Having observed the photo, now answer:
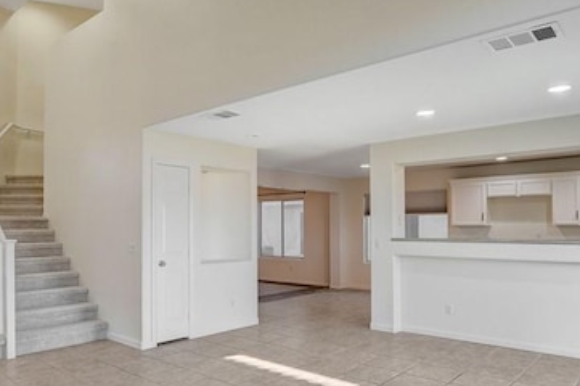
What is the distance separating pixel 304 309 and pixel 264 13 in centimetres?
523

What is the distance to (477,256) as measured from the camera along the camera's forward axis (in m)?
5.77

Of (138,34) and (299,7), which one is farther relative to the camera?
(138,34)

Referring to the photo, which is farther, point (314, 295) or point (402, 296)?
point (314, 295)

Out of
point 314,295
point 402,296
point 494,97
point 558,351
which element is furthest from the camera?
point 314,295

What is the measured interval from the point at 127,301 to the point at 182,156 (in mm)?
1891

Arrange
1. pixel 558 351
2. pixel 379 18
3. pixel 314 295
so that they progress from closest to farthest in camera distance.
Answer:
pixel 379 18, pixel 558 351, pixel 314 295

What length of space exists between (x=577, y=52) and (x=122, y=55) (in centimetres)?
472

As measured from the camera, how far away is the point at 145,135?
550 cm

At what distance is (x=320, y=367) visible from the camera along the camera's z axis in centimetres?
468

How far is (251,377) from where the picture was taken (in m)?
4.35

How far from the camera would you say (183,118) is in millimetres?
5123

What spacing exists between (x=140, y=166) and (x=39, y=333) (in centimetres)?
222

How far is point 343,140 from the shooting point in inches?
255

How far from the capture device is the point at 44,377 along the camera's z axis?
167 inches

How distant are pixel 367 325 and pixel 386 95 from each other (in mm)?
3646

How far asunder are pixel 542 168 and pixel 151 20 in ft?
19.6

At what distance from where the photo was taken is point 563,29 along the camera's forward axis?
9.87 feet

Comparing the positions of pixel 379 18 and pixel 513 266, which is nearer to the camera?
pixel 379 18

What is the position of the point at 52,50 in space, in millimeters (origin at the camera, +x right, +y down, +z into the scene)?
(-3545, -2101, 6987)

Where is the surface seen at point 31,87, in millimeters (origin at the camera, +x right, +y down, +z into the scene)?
(-4580, -1847, 8240)

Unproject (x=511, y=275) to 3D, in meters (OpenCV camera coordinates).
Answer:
(2.52, 0.96, 5.62)

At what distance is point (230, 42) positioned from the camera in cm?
452
